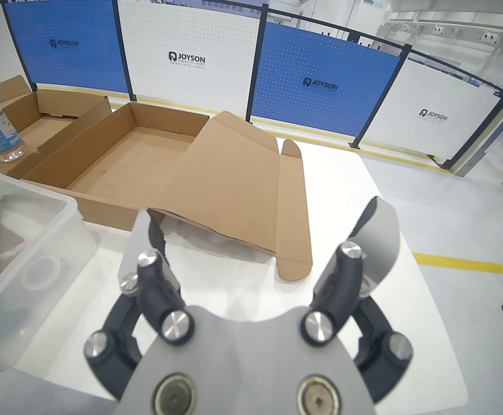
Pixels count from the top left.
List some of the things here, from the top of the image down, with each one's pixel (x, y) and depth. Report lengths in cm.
white partition panel: [202, 59]; 200.8 cm
blue partition panel: [305, 78]; 204.6 cm
white partition panel: [426, 109]; 209.5 cm
open brown cardboard box: [223, 174]; 35.4 cm

